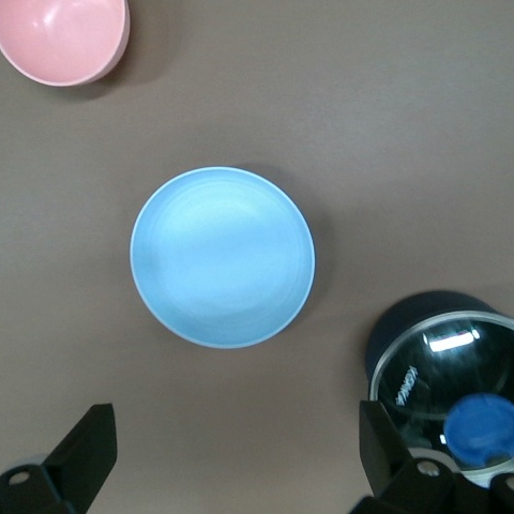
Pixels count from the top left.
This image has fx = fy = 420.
The lateral correction needed for the pink bowl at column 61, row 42 is to the left.
In the gripper's forward direction, the gap from the tips to the light blue plate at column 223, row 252 measures 303 mm.
Along the tool axis, the pink bowl sits beyond the tool tip by 299 mm.
Compared with the fingertips, the light blue plate sits off to the side by 33 mm to the left.
